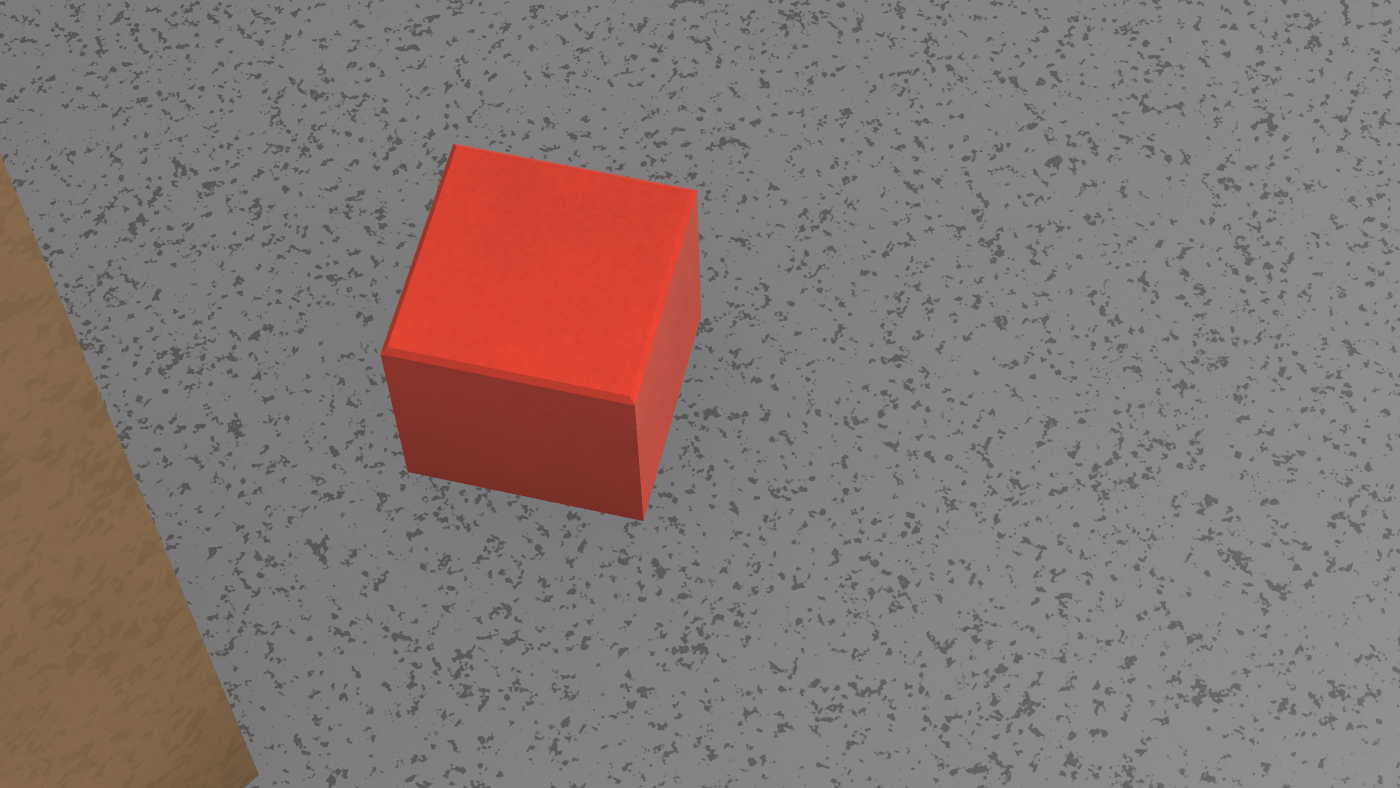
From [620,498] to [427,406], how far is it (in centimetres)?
2.9

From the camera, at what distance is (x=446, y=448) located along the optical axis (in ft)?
1.182

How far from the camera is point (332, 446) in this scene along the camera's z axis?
372 millimetres

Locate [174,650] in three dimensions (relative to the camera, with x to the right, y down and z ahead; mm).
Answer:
(-59, 29, 309)

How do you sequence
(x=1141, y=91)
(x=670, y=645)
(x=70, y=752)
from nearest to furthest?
(x=70, y=752) → (x=670, y=645) → (x=1141, y=91)

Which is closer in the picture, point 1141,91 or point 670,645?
point 670,645

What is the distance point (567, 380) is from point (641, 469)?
21 millimetres

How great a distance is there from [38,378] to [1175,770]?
16.1 cm

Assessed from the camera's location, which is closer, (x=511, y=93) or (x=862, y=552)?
(x=862, y=552)

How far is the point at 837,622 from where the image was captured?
35.8 cm

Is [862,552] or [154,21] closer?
[862,552]

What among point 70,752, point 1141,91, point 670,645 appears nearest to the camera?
point 70,752

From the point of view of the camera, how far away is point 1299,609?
1.174 feet

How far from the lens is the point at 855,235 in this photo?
38.8 centimetres

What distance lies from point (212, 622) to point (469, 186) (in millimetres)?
67

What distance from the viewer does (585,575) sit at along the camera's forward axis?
36.2cm

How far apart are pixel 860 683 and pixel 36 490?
0.412 ft

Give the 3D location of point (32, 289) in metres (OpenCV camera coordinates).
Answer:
(-0.060, -0.009, 0.244)

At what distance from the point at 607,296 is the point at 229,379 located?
6.4 centimetres

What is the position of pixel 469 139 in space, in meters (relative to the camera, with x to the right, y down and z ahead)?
(-0.034, -0.037, 0.397)

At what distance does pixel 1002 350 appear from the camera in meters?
0.378

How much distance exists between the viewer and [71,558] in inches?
10.99

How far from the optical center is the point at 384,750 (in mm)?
350
